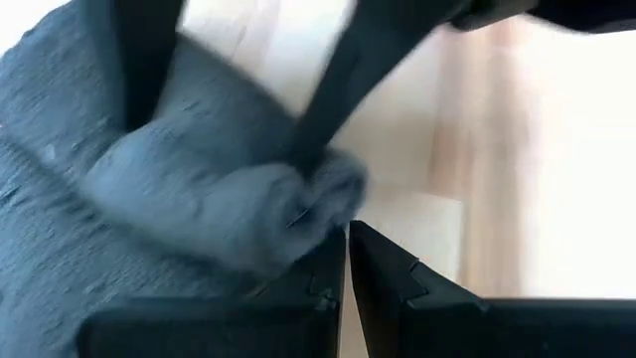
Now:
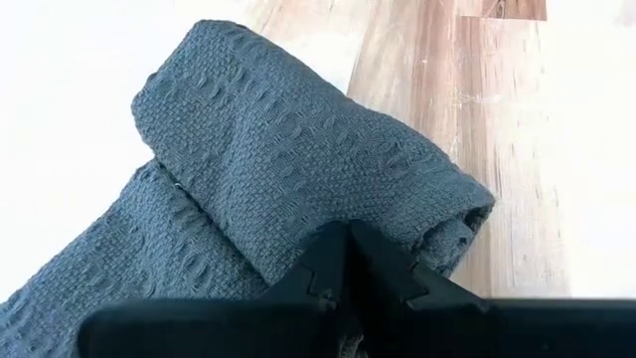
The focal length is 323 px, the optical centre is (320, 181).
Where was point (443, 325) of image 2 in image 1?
on the gripper
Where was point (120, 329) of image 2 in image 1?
on the gripper
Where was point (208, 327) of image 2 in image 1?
on the gripper
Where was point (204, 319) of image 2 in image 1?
on the gripper
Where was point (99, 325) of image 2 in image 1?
on the gripper
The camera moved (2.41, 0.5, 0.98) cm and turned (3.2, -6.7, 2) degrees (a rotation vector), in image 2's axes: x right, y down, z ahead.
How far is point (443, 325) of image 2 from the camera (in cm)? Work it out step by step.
Same point in image 1: it moves with the camera, so can't triangulate
Estimated depth ≈ 4.5 cm
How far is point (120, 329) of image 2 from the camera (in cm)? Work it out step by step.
Same point in image 1: it moves with the camera, so can't triangulate
Estimated depth ≈ 3.4 cm
